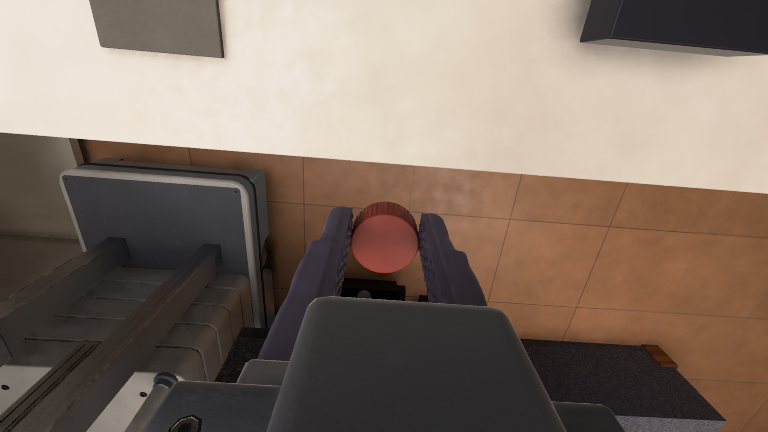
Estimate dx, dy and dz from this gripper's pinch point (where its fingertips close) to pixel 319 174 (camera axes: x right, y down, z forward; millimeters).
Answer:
(-237, -157, 1014)

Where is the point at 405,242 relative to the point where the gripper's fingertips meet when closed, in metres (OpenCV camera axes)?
(0.010, 0.008, -0.011)

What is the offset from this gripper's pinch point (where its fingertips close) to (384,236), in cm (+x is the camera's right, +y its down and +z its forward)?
(-0.1, 0.5, -1.2)

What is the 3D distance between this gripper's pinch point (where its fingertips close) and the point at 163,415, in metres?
0.12

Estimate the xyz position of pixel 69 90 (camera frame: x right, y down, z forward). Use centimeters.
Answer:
(-36.4, -14.5, 37.4)

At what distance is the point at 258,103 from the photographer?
380mm

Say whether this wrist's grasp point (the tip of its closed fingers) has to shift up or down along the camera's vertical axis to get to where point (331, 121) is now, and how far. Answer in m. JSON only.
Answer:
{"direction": "up", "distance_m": 0.118}

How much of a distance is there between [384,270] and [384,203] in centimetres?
3.4

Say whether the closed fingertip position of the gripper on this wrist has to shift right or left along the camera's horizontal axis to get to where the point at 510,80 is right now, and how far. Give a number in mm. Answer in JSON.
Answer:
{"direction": "right", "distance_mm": 144}

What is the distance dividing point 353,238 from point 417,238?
3.1cm

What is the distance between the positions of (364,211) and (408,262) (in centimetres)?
3.4

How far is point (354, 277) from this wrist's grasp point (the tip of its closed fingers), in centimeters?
123.4

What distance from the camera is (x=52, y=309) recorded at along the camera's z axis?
81.3cm

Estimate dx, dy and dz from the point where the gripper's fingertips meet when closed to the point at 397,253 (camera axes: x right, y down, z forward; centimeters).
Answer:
(0.6, 1.4, -0.8)

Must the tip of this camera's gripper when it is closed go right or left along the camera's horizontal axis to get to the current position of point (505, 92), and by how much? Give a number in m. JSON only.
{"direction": "right", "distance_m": 0.141}

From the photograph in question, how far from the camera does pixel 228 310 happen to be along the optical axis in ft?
3.16

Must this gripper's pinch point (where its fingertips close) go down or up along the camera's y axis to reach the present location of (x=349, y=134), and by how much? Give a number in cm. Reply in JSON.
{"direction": "up", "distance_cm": 10.4}

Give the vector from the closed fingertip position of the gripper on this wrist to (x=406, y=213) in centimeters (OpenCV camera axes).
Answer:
(1.0, -0.6, -0.8)

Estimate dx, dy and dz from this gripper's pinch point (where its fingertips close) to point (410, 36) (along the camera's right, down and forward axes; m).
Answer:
(0.028, -0.200, 0.184)

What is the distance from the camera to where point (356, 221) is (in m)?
0.16
